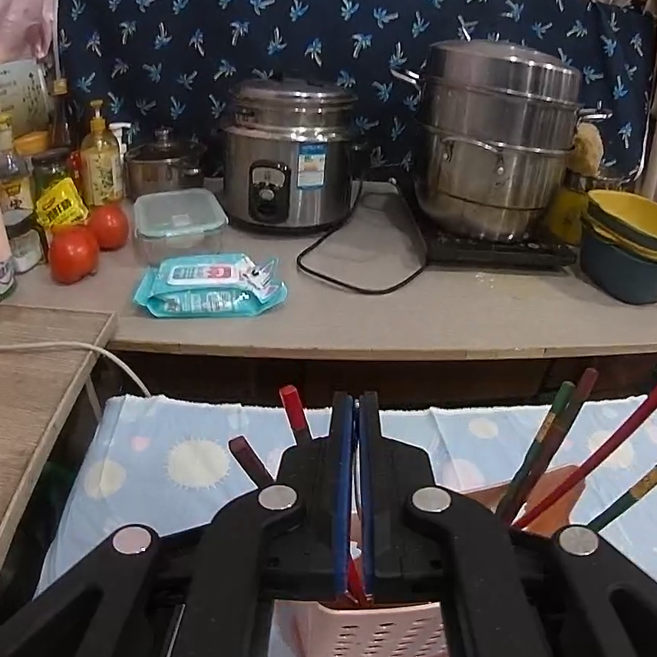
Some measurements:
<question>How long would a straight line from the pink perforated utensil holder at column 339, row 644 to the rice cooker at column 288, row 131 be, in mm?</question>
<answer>Looks like 706 millimeters.</answer>
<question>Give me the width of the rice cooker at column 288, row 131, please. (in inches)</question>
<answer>9 inches</answer>
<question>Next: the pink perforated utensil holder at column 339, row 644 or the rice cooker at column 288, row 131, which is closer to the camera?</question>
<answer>The pink perforated utensil holder sits closer.</answer>
